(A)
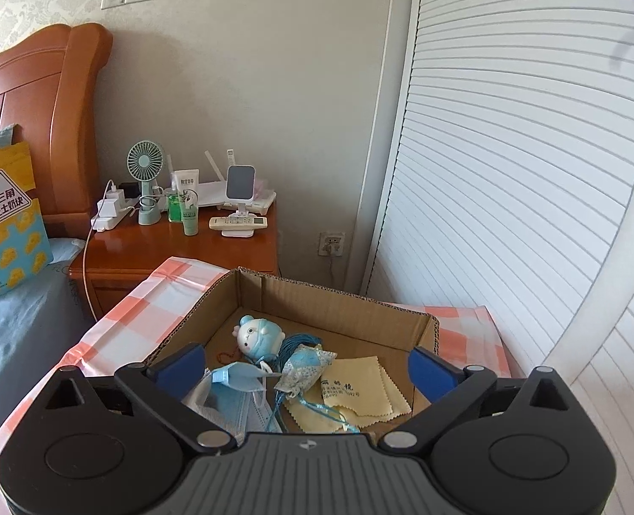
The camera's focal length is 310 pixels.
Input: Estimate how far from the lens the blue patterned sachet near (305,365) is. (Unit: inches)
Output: 11.9
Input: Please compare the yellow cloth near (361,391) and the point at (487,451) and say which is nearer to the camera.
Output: point at (487,451)
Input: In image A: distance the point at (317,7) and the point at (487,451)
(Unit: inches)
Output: 38.4
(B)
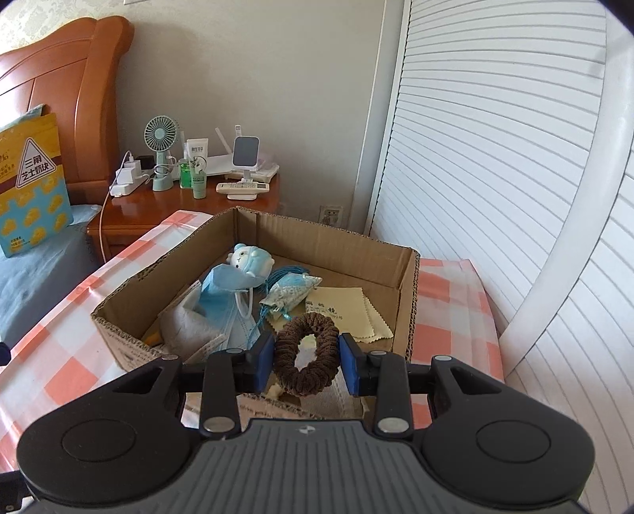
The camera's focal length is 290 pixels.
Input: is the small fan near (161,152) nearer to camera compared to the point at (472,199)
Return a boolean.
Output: False
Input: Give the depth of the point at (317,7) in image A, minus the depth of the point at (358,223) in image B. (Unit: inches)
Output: -15.9
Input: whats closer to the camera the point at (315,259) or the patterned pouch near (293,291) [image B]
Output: patterned pouch near (293,291)
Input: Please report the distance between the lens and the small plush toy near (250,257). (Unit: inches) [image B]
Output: 12.8
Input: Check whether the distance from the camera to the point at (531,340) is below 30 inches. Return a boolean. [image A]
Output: True
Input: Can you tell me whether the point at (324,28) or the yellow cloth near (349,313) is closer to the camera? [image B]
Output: yellow cloth near (349,313)
